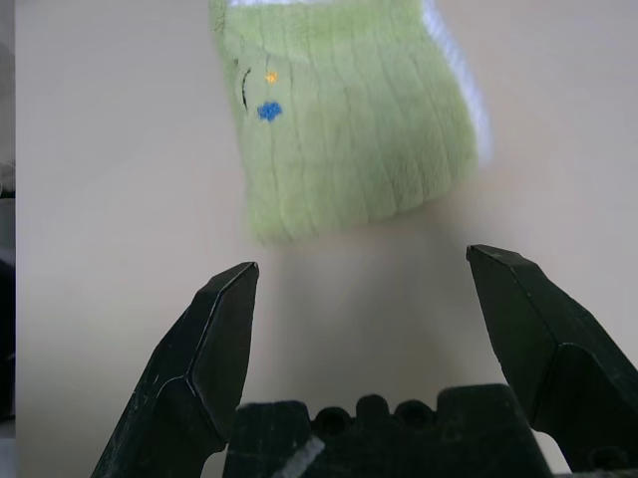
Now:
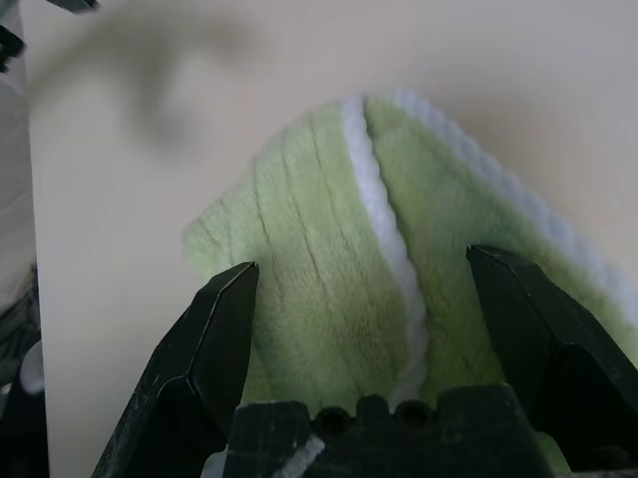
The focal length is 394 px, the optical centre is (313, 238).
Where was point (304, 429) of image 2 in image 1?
on the gripper
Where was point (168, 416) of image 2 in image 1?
on the gripper
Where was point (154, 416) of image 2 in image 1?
on the gripper
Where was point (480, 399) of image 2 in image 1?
on the gripper
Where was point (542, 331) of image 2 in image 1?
on the gripper
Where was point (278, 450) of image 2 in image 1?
on the gripper
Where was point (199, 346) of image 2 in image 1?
on the gripper
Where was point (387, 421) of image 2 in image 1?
on the gripper
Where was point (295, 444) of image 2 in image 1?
on the gripper
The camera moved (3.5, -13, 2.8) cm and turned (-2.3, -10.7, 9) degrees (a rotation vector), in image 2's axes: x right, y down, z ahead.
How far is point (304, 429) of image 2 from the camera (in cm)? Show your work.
Match in image 1: it moves with the camera, so can't triangulate
Depth by eye ≈ 6.2 cm
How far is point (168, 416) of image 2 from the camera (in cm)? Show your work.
Match in image 1: it moves with the camera, so can't triangulate
Depth by eye ≈ 7.5 cm
